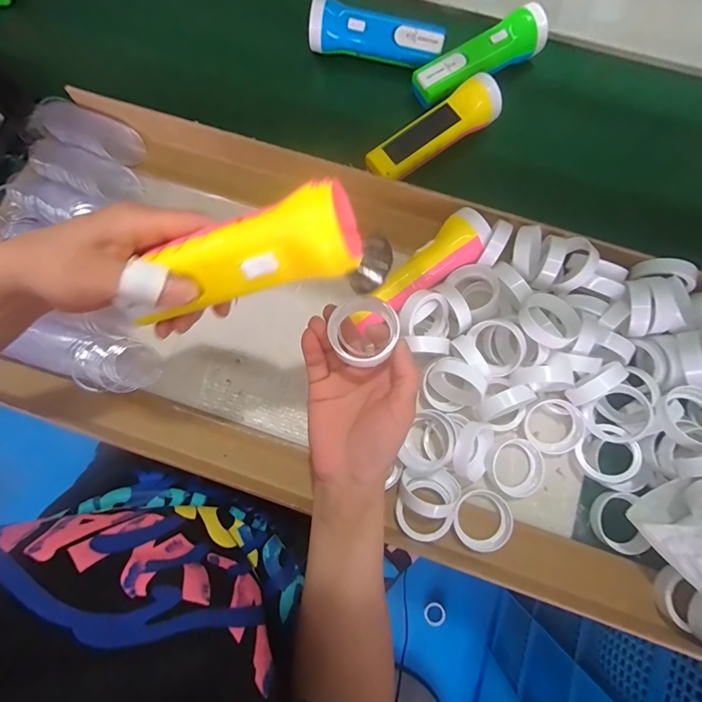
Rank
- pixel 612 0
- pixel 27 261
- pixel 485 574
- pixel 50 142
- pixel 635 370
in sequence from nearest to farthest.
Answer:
pixel 27 261 → pixel 485 574 → pixel 635 370 → pixel 50 142 → pixel 612 0

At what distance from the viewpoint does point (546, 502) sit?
1.221ft

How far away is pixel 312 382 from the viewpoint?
30.7 centimetres

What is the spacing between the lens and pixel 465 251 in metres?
0.375

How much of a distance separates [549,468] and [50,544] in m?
0.403

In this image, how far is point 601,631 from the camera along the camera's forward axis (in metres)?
0.630

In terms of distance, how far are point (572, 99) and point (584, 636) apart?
83.0cm

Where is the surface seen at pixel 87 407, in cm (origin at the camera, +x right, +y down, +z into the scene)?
(-27.4, 5.9, 39.8)

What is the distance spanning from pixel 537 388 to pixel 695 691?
43.8cm

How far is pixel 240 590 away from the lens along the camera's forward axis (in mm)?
271

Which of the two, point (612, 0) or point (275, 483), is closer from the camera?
point (275, 483)

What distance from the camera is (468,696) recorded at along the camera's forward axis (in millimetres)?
936

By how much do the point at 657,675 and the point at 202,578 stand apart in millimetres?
635

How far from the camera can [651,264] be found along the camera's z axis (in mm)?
368

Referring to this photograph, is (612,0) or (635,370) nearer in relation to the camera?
(635,370)

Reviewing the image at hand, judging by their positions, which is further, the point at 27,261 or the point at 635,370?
the point at 635,370

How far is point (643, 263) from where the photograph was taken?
0.373 meters

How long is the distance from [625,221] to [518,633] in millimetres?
866

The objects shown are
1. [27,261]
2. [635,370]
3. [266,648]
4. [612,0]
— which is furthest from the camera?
[612,0]

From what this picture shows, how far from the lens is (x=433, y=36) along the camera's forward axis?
45.2 cm

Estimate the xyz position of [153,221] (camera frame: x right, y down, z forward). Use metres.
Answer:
(-0.117, -0.077, 0.226)

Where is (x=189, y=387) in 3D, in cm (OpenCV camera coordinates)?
(-16.8, 3.8, 39.7)

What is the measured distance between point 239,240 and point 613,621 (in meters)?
0.409
